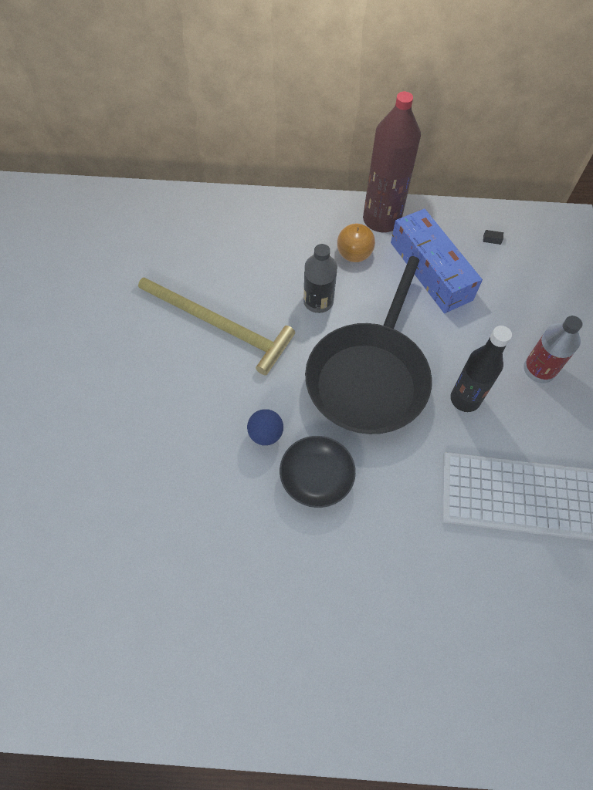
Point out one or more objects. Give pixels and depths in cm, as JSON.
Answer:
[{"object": "block", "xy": [493, 237], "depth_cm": 136.0}, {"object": "bowl", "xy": [317, 471], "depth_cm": 112.1}]

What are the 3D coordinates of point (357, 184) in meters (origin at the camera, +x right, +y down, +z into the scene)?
(0.160, -0.548, 1.605)

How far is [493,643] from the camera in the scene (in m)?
0.994

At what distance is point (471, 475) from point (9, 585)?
2.672 ft

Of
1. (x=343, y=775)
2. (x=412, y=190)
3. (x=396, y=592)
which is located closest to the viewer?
(x=343, y=775)

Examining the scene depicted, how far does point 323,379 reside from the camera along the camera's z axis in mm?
1207

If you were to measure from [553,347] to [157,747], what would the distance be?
3.054ft

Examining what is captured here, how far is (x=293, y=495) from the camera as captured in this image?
108.0 centimetres

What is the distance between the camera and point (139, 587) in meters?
1.028

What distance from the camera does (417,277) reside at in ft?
4.350

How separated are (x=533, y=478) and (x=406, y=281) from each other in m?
0.452

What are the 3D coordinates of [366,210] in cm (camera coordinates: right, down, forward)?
(15.5, -40.9, 136.4)

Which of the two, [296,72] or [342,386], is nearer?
[342,386]

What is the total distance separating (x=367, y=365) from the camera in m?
1.224

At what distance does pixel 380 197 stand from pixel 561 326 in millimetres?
462

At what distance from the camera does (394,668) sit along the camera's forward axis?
976 mm

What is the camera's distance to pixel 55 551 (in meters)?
1.054

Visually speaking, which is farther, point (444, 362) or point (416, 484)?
point (444, 362)
